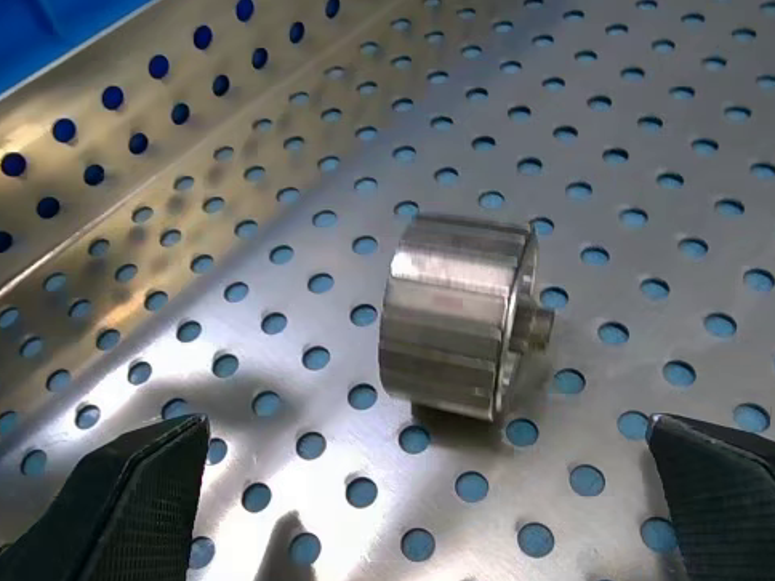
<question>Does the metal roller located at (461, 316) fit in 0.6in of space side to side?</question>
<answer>No</answer>
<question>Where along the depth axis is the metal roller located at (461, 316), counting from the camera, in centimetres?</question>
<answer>Roughly 11.3cm</answer>
